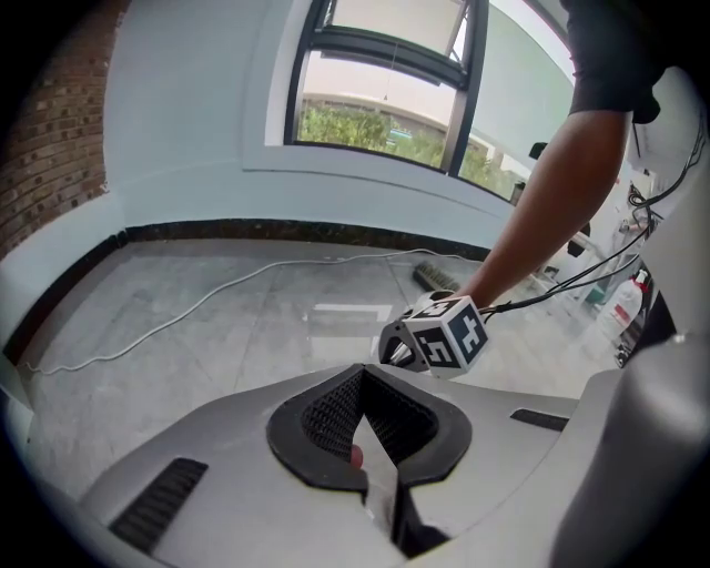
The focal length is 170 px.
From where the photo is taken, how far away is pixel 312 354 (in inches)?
12.17

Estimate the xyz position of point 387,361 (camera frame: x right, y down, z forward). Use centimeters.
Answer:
(5.1, 14.7, 29.4)

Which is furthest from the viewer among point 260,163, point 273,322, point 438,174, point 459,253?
point 459,253

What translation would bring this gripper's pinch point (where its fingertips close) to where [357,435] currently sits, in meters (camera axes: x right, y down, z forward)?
(-0.012, 0.184, 0.097)

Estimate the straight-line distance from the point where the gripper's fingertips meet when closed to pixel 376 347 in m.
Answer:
0.255

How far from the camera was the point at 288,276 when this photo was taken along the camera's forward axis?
19.16 inches

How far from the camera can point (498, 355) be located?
352mm

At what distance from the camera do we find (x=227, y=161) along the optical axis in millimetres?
449

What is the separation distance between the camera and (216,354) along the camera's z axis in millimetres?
257

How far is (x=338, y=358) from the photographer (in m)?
0.312

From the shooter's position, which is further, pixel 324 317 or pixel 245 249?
pixel 245 249

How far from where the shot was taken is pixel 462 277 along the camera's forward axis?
2.205ft

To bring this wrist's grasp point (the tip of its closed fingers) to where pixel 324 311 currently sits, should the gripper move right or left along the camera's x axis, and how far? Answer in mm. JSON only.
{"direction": "left", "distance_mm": 97}

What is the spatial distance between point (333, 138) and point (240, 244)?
2.372 ft

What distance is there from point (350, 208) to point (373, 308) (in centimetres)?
42.4

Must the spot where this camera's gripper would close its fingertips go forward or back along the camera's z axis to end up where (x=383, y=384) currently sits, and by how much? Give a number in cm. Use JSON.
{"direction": "back", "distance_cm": 2.6}

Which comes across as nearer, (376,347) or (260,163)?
(376,347)

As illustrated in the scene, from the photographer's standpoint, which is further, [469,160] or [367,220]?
[469,160]

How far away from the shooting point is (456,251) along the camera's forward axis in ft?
2.690

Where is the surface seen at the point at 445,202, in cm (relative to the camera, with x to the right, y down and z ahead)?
(37.8, -35.6, 66.4)

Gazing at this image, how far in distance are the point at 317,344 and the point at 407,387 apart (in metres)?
0.287

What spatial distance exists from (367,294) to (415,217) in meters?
0.441

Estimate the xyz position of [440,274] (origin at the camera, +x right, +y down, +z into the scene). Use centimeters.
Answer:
(29.8, -2.8, 58.9)

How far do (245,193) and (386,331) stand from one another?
699mm

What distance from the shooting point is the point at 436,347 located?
166mm

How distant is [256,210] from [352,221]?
1.288 feet

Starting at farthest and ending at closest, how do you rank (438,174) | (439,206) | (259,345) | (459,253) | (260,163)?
(459,253), (439,206), (438,174), (260,163), (259,345)
